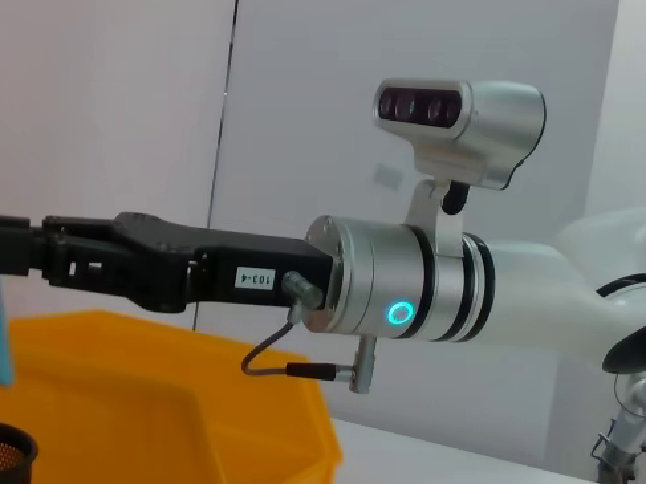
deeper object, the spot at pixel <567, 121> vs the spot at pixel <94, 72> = spot at pixel <567, 121>
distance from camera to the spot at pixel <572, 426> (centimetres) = 223
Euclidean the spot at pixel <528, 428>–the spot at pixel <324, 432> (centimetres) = 38
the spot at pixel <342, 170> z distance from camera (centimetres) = 89
